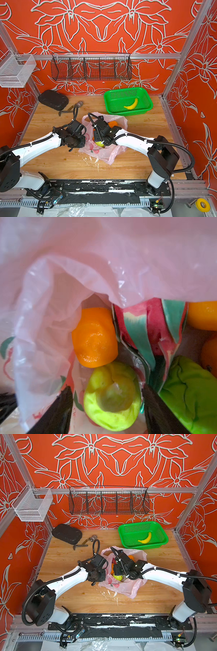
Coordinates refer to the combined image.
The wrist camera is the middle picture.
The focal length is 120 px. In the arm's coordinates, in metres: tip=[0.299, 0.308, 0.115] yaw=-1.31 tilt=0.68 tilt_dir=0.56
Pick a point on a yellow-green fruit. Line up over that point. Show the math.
Yellow-green fruit: at (111, 401)
Spot straight below the gripper: (115, 376)
Error right in the picture: about -0.004 m
Error up in the picture: about -0.022 m
Picture right, in the arm's axes = (cos(yaw), sin(yaw)) = (cos(-1.31), sin(-1.31)) = (0.258, -0.966)
Picture up, in the arm's axes = (-sin(yaw), cos(yaw)) = (0.966, 0.258)
Move = error right * picture right + error up * picture up = -0.004 * (0.258, -0.966) + (-0.022) * (0.966, 0.258) = (-0.022, -0.002) m
Goal = tip + move = (0.299, 0.308) + (-0.022, -0.002) = (0.277, 0.306) m
Distance to move = sqrt((-0.022)^2 + (-0.002)^2) = 0.022 m
Lined up before the move (within 0.02 m)? 0.022 >= 0.02, so no
